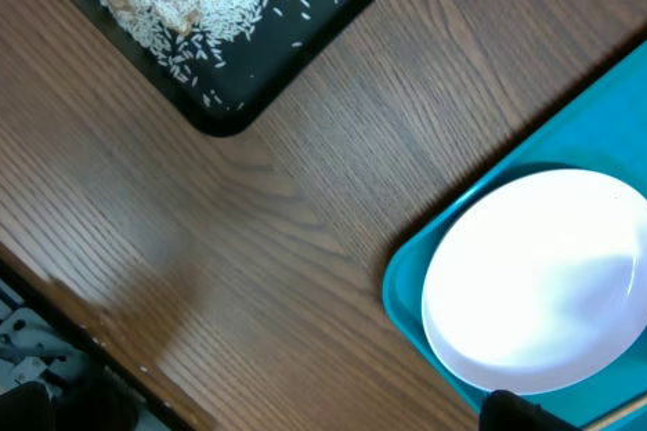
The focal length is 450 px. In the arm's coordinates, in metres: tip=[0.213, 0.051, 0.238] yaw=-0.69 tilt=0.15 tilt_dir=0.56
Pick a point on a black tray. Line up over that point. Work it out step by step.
Black tray: at (264, 62)
Spot straight below the gripper: (252, 190)
Gap right in the image ≈ 0.008 m
Gap up in the image ≈ 0.088 m
Image right, in the arm's axes = (cos(yaw), sin(yaw)) = (cos(-0.69), sin(-0.69)) = (0.771, -0.637)
Image up, in the arm's axes = (-sin(yaw), cos(yaw)) = (0.637, 0.771)
Move = gap right · image right + gap up · image up = 0.008 · (0.771, -0.637) + 0.088 · (0.637, 0.771) = (0.062, 0.063) m
Target = tip + move = (0.213, 0.051) + (0.062, 0.063) = (0.275, 0.114) m
Length of the move = √(0.062² + 0.063²) = 0.088 m
Already lined up (within 0.02 m)? 0.088 ≥ 0.02, so no
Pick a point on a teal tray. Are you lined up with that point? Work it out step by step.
Teal tray: at (628, 131)
Spot straight below the gripper: (252, 190)
Gap right in the image ≈ 0.272 m
Gap up in the image ≈ 0.046 m
Image right, in the arm's axes = (cos(yaw), sin(yaw)) = (cos(-0.69), sin(-0.69)) = (0.771, -0.637)
Image up, in the arm's axes = (-sin(yaw), cos(yaw)) = (0.637, 0.771)
Move = gap right · image right + gap up · image up = 0.272 · (0.771, -0.637) + 0.046 · (0.637, 0.771) = (0.239, -0.138) m
Target = tip + move = (0.213, 0.051) + (0.239, -0.138) = (0.452, -0.087) m
Length of the move = √(0.239² + (-0.138)²) = 0.276 m
Lined up (within 0.02 m)? 0.276 ≥ 0.02, so no
